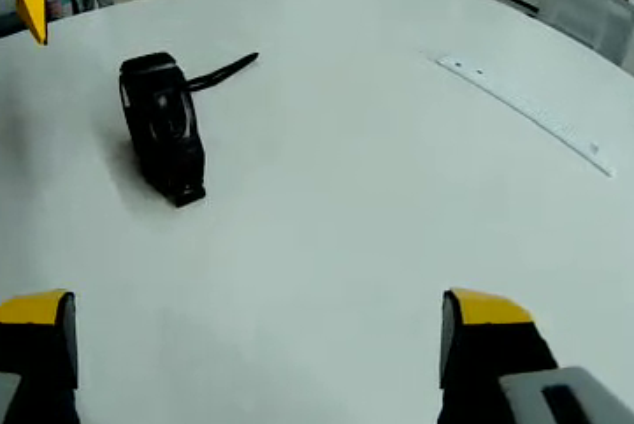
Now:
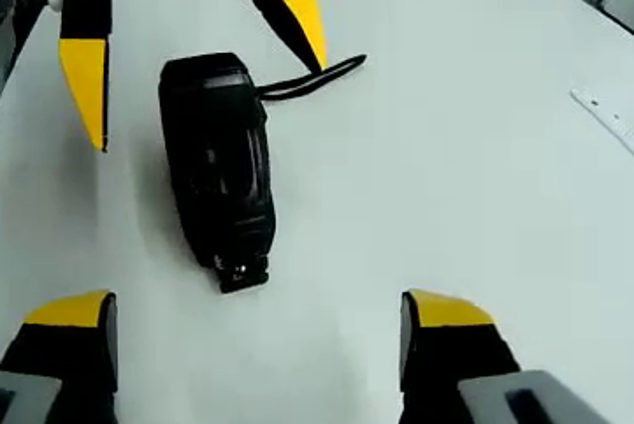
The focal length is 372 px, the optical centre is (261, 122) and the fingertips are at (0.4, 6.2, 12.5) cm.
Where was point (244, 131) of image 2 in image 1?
[179, 92]
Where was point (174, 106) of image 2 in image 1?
[133, 83]
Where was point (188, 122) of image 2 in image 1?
[145, 90]
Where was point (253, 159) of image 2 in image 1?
[186, 110]
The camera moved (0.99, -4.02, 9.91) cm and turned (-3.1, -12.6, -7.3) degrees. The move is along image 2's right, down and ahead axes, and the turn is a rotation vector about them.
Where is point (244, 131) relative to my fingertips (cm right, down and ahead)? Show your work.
Match in image 1: (179, 92)
Lens distortion: small
Corrected for the turn = (179, 92) rotated by (3.1, 12.6, 7.3) degrees = (267, 68)
Shift in y = 68 - 131 = -63 px
Pixels from centre = 68 - 122 = -54 px
Depth = (focal length × move down - pixels from centre × move ahead) / shift = (372 × (-4.02) - (-54) × 9.91) / (-63) = (-1495.44 - (-535.14)) / (-63) = -960.3 / (-63) = 15.2 cm
Right of the camera = (x - centre x) × depth / focal length = (244 - 261) × 15.2 / 372 = -0.7 cm
Down from the camera = (y - centre y) × depth / focal length = (131 - 122) × 15.2 / 372 = 0.4 cm
From the fingertips = (right, down, depth) - fingertips = (-0.7, 0.4, 15.2) - (0.4, 6.2, 12.5) = (-1.1, -5.8, 2.7) cm
Is that point where the fingertips would close? no
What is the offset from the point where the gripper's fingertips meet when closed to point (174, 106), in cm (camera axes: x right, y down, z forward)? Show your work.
Match in image 1: (133, 83)
Lens distortion: too large to triangulate
Depth ≈ 15.5 cm
Right of the camera = (x - centre x) × depth / focal length = (174 - 261) × 15.5 / 372 = -3.6 cm
Down from the camera = (y - centre y) × depth / focal length = (106 - 122) × 15.5 / 372 = -0.7 cm
From the fingertips = (right, down, depth) - fingertips = (-3.6, -0.7, 15.5) - (0.4, 6.2, 12.5) = (-4.0, -6.9, 3.0) cm
Is that point where the fingertips would close? no
